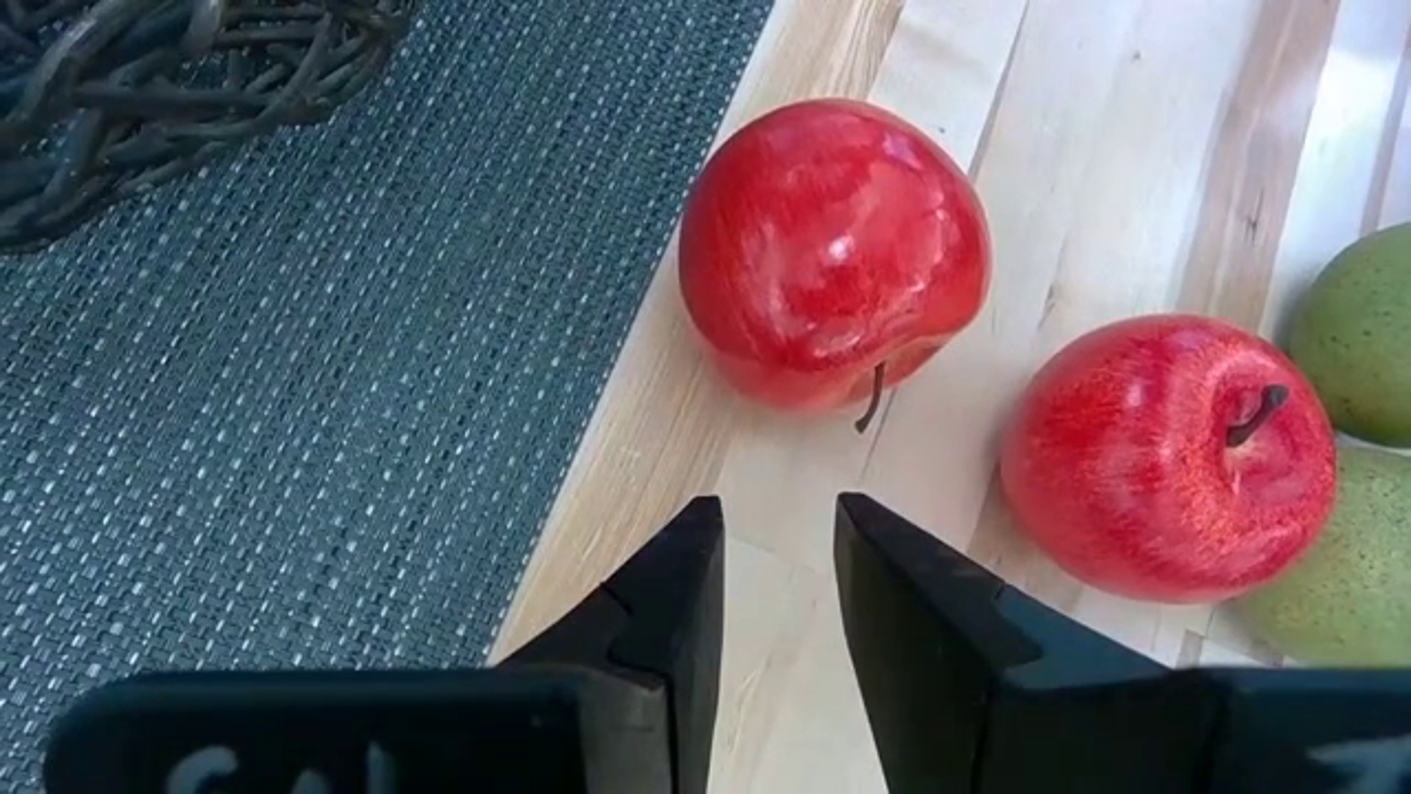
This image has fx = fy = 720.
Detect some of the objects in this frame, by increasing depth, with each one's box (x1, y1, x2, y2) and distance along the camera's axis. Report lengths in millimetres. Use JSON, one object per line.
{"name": "red apple", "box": [679, 99, 990, 410], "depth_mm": 166}
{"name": "red apple", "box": [1001, 315, 1336, 602], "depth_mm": 179}
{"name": "dark woven placemat", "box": [0, 0, 769, 790], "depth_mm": 197}
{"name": "green fruit", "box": [1239, 448, 1411, 666], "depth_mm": 209}
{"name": "green fruit", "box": [1290, 225, 1411, 446], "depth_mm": 243}

